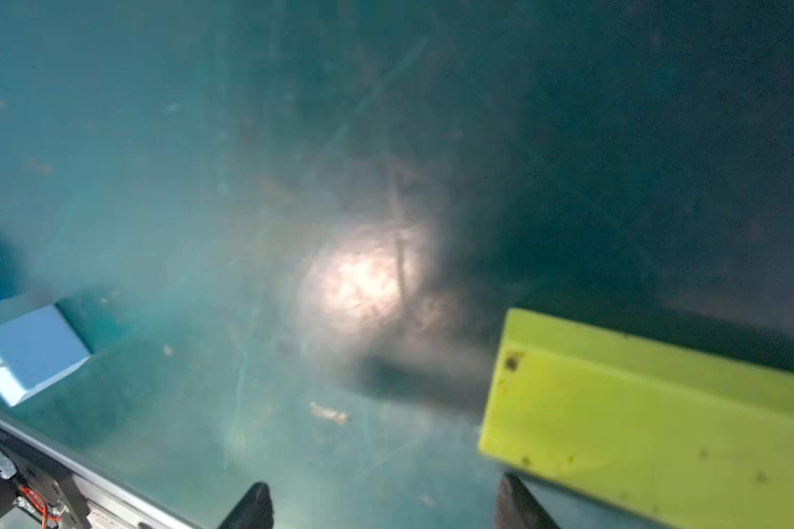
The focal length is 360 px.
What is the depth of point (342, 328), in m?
0.107
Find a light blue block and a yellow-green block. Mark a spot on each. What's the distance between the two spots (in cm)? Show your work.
Light blue block: at (24, 354), depth ≈ 16.5 cm
Yellow-green block: at (736, 450), depth ≈ 6.2 cm
Gap across the image ≈ 22.4 cm
Depth gap = 16.5 − 6.2 = 10.3 cm
Distance = √(gap across the image² + depth gap²) = √(22.4² + 10.3²) = 24.7 cm
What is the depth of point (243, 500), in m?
0.080
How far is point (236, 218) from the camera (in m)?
0.107
